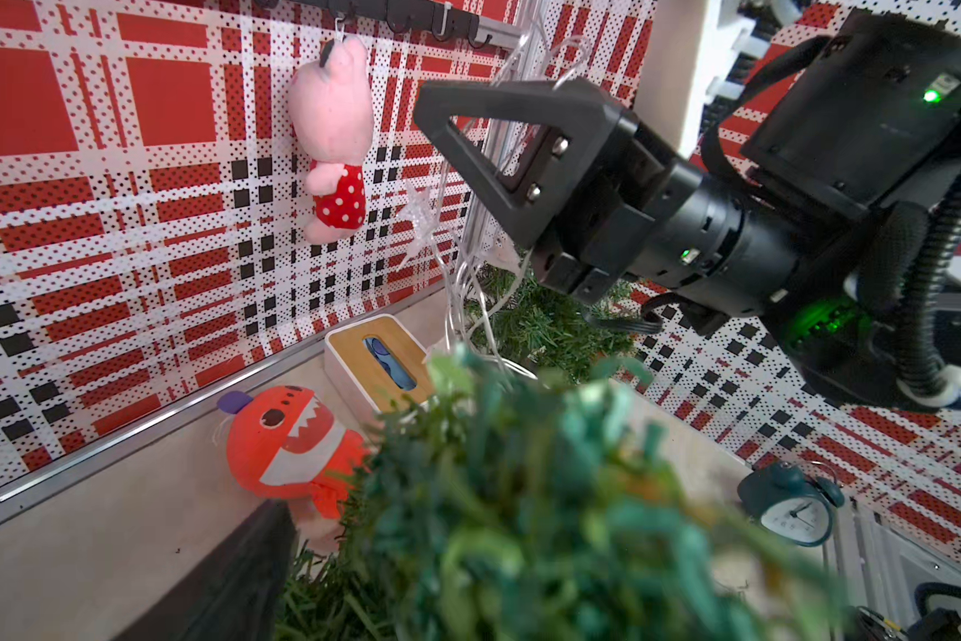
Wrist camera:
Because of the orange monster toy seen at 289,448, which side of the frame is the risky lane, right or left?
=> Left.
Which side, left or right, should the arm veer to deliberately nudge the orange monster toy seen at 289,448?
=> Left.
